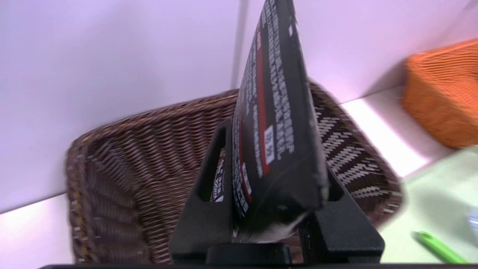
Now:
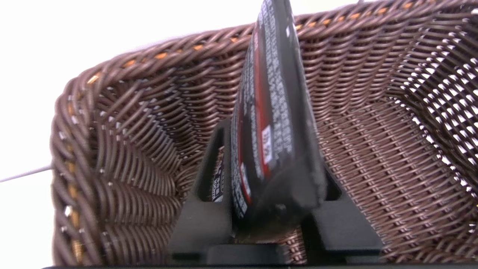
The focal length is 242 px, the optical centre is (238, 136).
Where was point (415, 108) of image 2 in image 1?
hidden
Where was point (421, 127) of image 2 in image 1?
hidden
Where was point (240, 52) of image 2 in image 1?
[167, 119]
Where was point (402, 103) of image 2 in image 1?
hidden
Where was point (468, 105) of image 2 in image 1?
hidden
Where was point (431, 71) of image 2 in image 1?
hidden
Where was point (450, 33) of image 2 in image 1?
hidden
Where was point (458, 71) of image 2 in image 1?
hidden
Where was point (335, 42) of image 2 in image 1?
[225, 109]
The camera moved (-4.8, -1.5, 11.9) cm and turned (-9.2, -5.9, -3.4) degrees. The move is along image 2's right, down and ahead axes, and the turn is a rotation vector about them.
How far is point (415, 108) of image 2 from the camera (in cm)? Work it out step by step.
In image 1: hidden, so can't triangulate
Depth by eye ~ 22.5 cm
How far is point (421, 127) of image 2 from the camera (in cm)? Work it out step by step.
In image 1: hidden, so can't triangulate
Depth by eye ~ 22.4 cm
